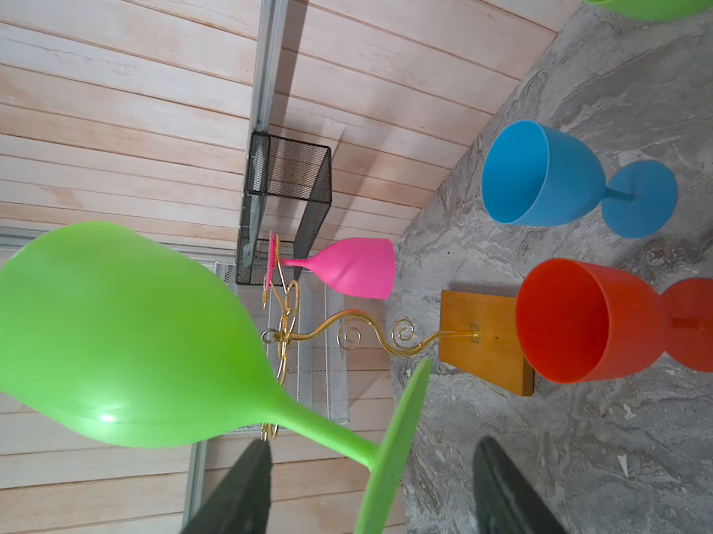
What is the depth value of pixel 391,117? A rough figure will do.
Estimated at 63 centimeters.
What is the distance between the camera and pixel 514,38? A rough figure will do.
51 centimeters.
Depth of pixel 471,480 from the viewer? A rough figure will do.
60 centimeters, roughly.
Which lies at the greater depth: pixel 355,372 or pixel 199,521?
Pixel 355,372 lies farther out.
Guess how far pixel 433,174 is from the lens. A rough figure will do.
About 76 centimeters.
